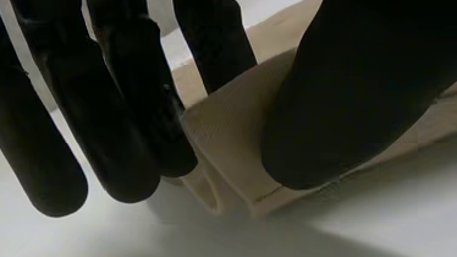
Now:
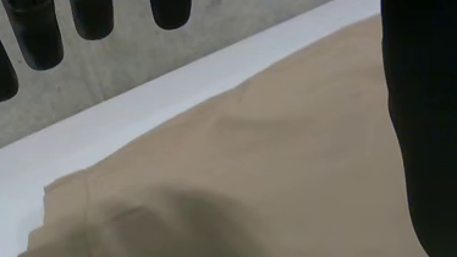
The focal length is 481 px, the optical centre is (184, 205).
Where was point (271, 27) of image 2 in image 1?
out of view
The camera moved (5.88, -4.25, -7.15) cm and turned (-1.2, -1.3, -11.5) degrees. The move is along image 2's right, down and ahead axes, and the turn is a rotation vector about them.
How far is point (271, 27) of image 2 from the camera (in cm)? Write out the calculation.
In image 1: out of view, so can't triangulate
Estimated depth ≈ 73.5 cm
